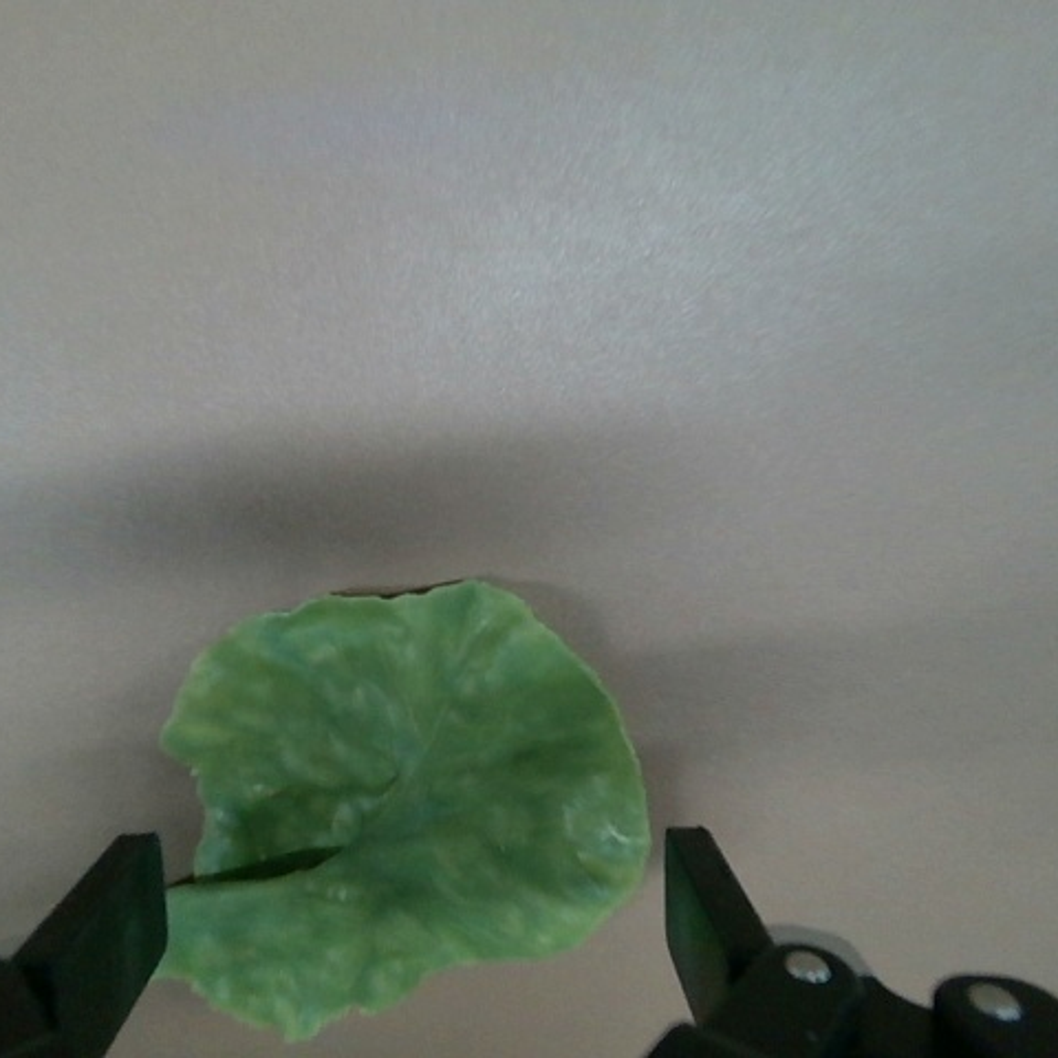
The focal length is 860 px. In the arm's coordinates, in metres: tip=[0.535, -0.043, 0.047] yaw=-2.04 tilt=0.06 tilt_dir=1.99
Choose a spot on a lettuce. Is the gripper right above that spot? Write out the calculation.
Lettuce: at (415, 818)
Where the gripper would land: (427, 785)
Error right in the image ≈ -0.003 m
Error up in the image ≈ -0.008 m
Image right, in the arm's axes = (cos(yaw), sin(yaw)) = (cos(-2.04), sin(-2.04)) = (-0.452, -0.892)
Image up, in the arm's axes = (-sin(yaw), cos(yaw)) = (0.892, -0.452)
Move = error right · image right + error up · image up = -0.003 · (-0.452, -0.892) + (-0.008) · (0.892, -0.452) = (-0.006, 0.006) m
Target = tip + move = (0.535, -0.043) + (-0.006, 0.006) = (0.529, -0.037) m
Length of the move = √((-0.006)² + 0.006²) = 0.008 m
Lined up (within 0.02 m)? 0.008 < 0.02, so yes
